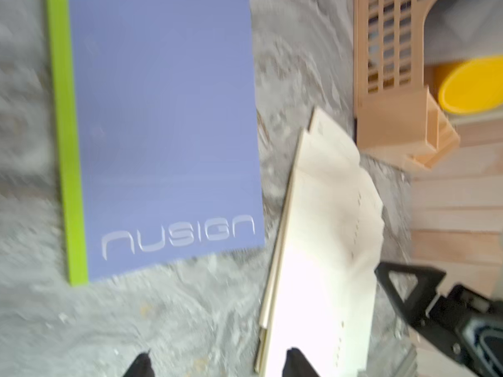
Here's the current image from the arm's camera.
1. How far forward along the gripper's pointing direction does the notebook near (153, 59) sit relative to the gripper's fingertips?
15.3 cm
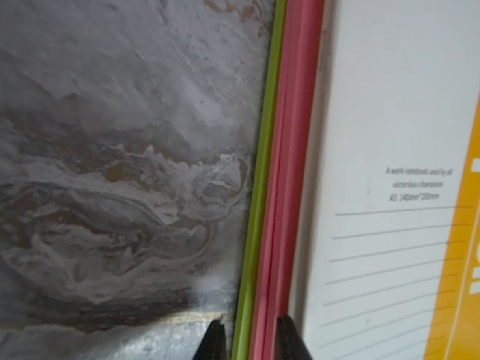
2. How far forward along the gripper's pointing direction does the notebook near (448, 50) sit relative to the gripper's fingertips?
5.3 cm
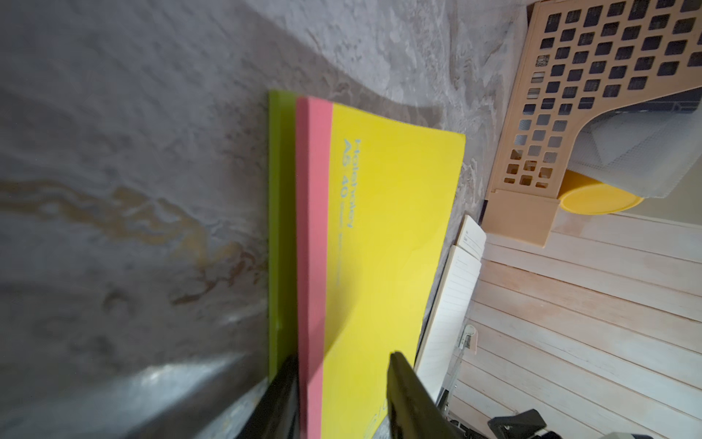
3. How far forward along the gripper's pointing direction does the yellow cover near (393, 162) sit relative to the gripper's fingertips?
4.6 cm
